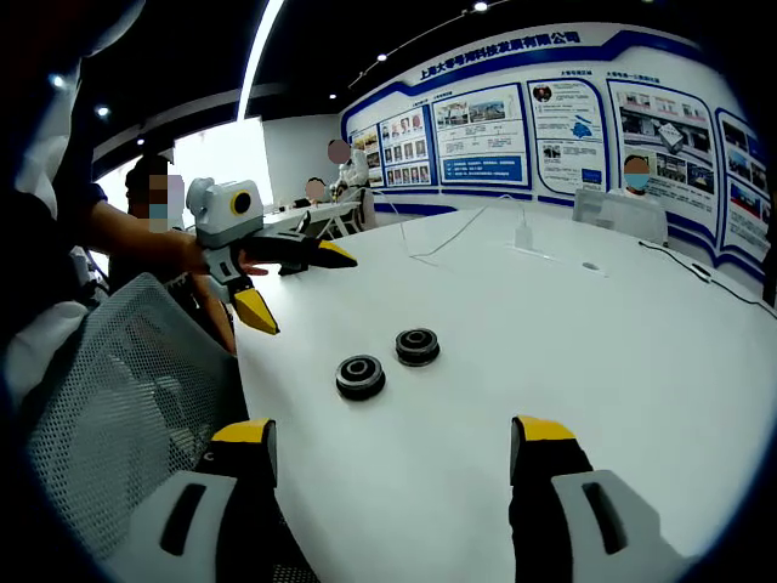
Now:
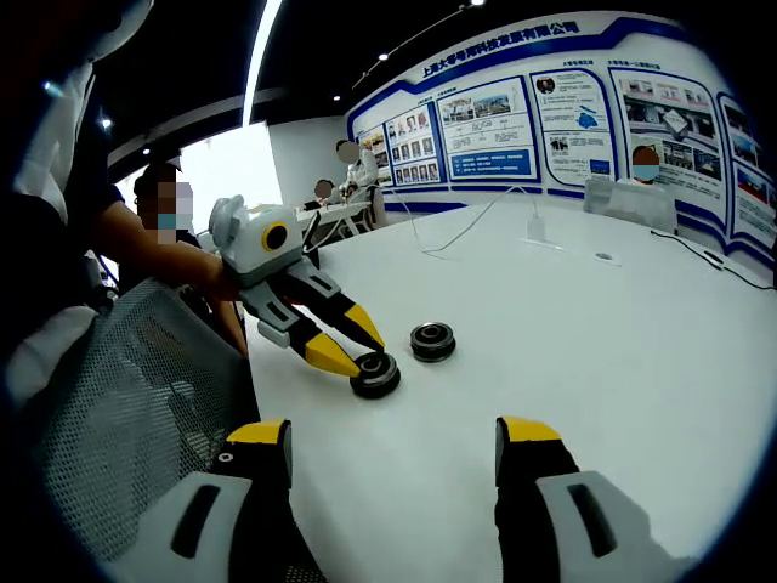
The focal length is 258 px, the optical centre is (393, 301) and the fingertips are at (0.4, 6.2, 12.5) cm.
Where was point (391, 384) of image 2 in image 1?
[376, 387]
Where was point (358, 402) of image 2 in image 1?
[344, 404]
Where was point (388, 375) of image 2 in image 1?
[373, 378]
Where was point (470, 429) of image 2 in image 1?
[457, 433]
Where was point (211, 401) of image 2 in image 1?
[201, 400]
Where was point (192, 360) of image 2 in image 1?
[181, 358]
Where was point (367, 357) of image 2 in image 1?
[353, 360]
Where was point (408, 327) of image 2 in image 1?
[393, 332]
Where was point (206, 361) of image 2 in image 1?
[195, 359]
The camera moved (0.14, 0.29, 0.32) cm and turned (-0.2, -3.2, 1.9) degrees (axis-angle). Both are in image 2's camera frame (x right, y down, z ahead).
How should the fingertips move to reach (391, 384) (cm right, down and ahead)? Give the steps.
Same point in image 1: (376, 387)
Lens distortion: small
With the camera's turn undone = (376, 387) rotated by (0.2, 3.2, -1.9) degrees = (393, 386)
Shift in x = 393 - 391 = 2 px, too small to triangulate
Depth ≈ 20.4 cm
Right of the camera ≈ -0.2 cm
Down from the camera ≈ 6.8 cm
Offset = (right, down, depth) - fingertips = (-0.2, 6.8, 20.4) - (0.4, 6.2, 12.5) = (-0.6, 0.6, 7.9) cm
Is that point where the fingertips would close? no
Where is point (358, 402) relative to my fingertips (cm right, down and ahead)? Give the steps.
Same point in image 1: (344, 404)
Lens distortion: small
With the camera's turn undone = (344, 404) rotated by (0.2, 3.2, -1.9) degrees = (362, 403)
Shift in x = 362 - 358 = 4 px, too small to triangulate
Depth ≈ 20.1 cm
Right of the camera ≈ -2.9 cm
Down from the camera ≈ 8.4 cm
Offset = (right, down, depth) - fingertips = (-2.9, 8.4, 20.1) - (0.4, 6.2, 12.5) = (-3.3, 2.2, 7.6) cm
Is that point where the fingertips would close? no
